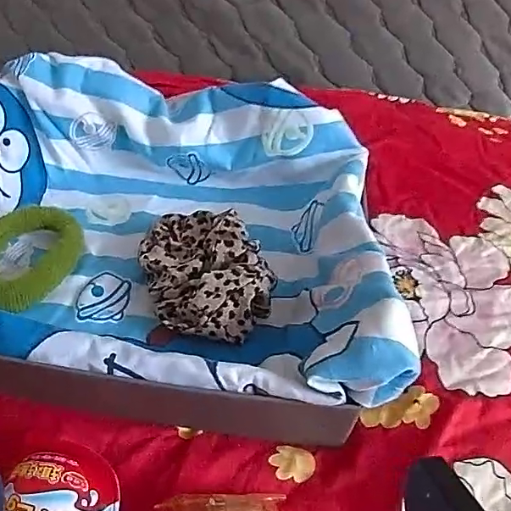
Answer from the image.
Question: Would you say the leopard-print scrunchie near (209, 280) or the blue striped cartoon cloth is farther from the camera? Answer in a sentence.
Answer: Between the blue striped cartoon cloth and the leopard-print scrunchie near (209, 280), the one that lies farther from the camera is the blue striped cartoon cloth.

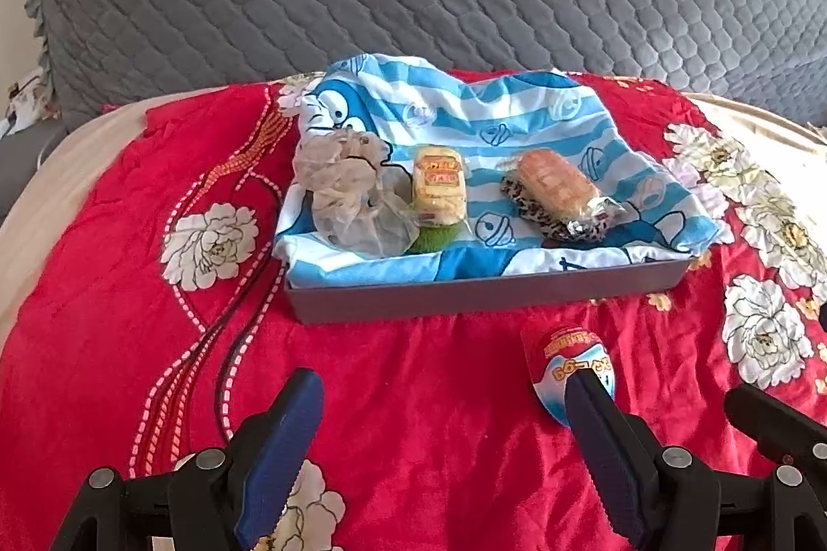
Question: Would you say the blue-striped cartoon cloth or the yellow snack near (437, 167) is farther from the camera? Answer in a sentence.
Answer: Between the yellow snack near (437, 167) and the blue-striped cartoon cloth, the one that lies farther from the camera is the blue-striped cartoon cloth.

